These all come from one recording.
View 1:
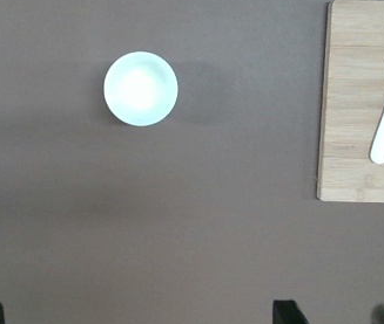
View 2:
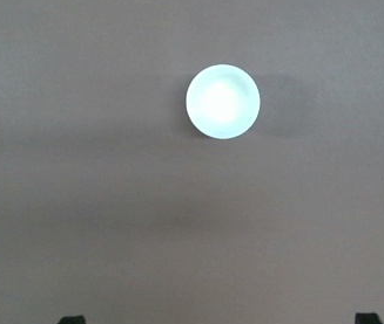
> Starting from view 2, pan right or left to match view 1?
right
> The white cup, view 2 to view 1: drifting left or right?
left
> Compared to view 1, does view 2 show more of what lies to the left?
yes
